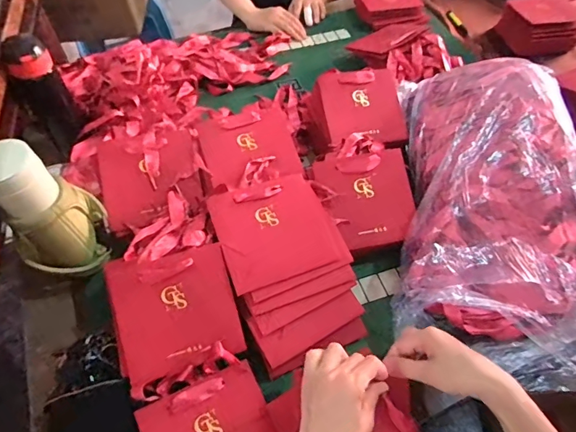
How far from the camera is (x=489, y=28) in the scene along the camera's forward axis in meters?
1.009

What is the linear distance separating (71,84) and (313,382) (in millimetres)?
720

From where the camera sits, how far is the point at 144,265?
54.2cm

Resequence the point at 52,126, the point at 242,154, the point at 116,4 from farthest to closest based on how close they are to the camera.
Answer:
the point at 116,4
the point at 52,126
the point at 242,154

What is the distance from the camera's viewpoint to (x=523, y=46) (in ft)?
3.139

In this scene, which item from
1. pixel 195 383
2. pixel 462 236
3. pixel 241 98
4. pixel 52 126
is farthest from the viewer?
pixel 241 98

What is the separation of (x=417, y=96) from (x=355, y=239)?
30.6cm

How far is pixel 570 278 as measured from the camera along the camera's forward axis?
0.551 m

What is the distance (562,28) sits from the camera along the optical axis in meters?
0.869

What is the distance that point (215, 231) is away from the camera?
57.1 cm

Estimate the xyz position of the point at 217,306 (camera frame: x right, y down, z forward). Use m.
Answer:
(-0.093, 0.120, 0.581)

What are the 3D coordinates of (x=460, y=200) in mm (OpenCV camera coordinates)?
(234, -21, 572)

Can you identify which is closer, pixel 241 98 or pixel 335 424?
pixel 335 424

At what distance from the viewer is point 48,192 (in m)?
0.550

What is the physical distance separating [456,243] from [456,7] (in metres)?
0.818

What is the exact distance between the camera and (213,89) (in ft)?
2.998

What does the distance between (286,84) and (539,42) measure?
1.864 feet

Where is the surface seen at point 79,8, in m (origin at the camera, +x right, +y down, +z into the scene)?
(-0.513, -0.514, 1.108)

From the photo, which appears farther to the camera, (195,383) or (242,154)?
(242,154)

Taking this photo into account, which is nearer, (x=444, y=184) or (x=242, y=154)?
(x=444, y=184)

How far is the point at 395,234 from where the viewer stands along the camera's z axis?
0.623 m

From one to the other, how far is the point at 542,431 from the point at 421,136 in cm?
45.5

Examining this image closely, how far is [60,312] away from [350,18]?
88.2 cm
